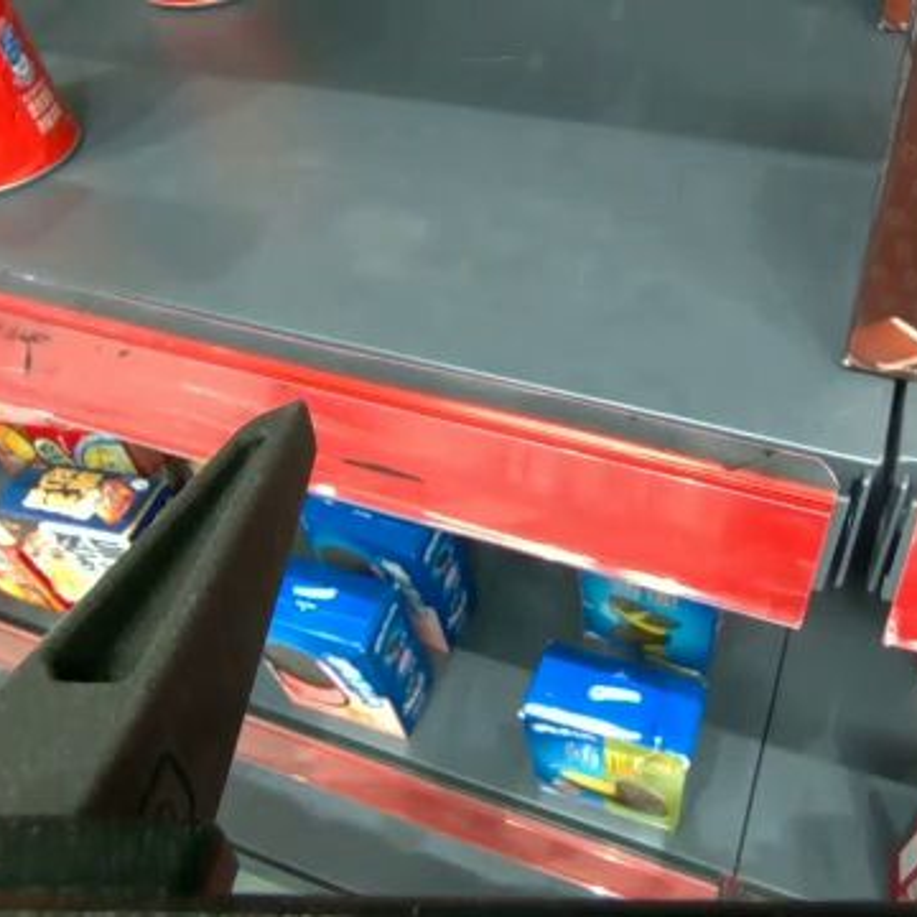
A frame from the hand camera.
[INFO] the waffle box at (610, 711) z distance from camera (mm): 452
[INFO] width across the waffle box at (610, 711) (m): 0.09
